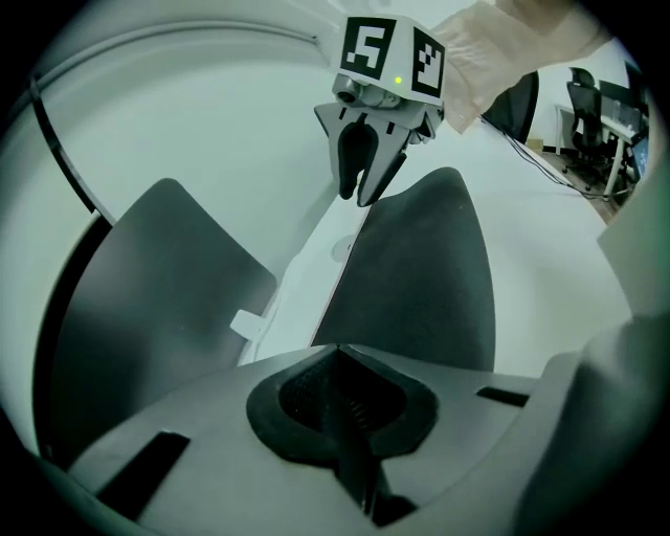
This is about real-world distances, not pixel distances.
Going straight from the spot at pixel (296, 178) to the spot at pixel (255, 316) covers 24.6 inches.
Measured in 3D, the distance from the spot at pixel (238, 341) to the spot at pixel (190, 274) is 4.9 inches.
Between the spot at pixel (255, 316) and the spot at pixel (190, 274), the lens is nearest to the spot at pixel (190, 274).
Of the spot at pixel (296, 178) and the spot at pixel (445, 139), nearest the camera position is the spot at pixel (445, 139).
